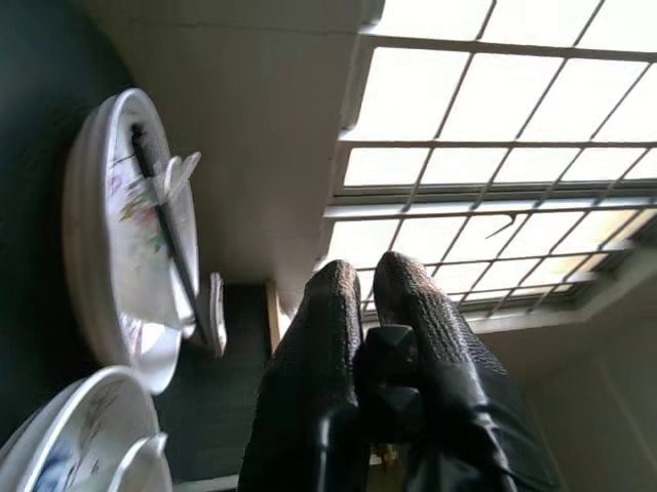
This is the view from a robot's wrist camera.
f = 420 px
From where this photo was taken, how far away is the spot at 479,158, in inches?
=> 37.8
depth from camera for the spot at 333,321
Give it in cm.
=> 6.8
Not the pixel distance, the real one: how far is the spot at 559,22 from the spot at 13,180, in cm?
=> 88.6
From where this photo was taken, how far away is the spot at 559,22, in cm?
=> 75.9
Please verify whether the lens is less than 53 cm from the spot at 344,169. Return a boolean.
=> false
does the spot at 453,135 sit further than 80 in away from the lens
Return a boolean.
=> false
